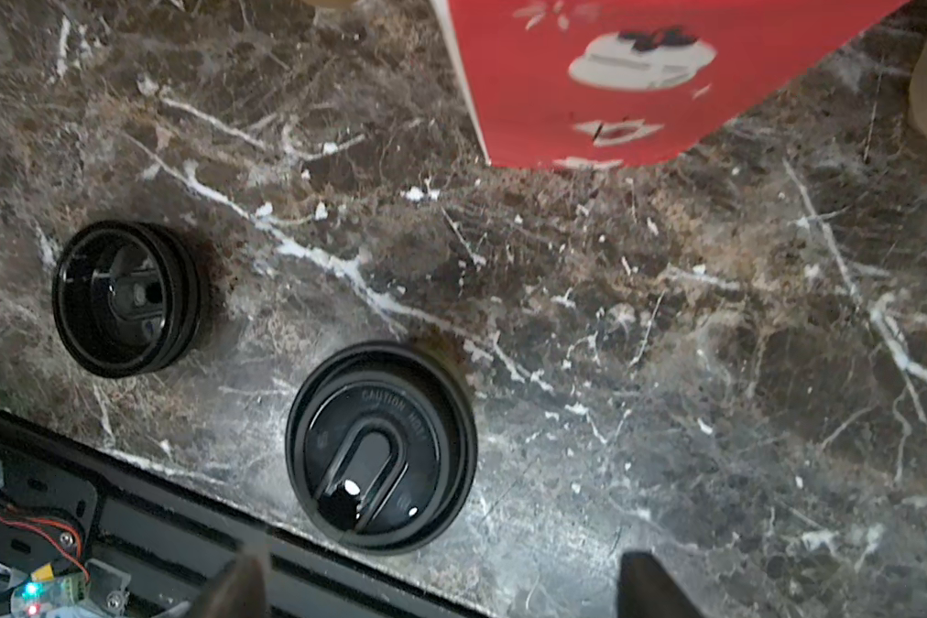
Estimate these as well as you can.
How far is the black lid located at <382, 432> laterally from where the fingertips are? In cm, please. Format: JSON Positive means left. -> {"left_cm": 2.6}
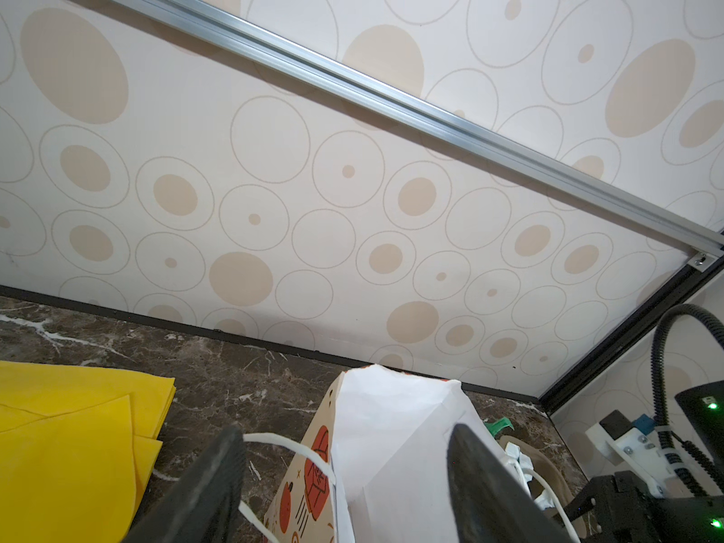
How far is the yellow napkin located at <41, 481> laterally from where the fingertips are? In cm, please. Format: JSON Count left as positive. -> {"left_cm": 27.3}
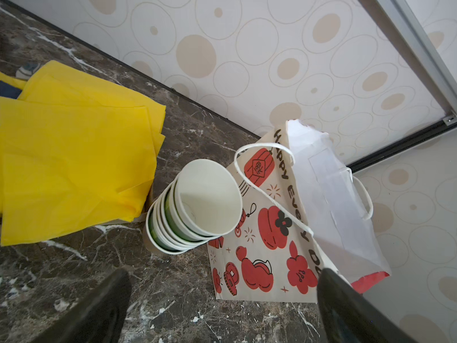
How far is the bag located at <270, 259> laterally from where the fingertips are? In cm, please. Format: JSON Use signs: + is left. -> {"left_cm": -6.7}
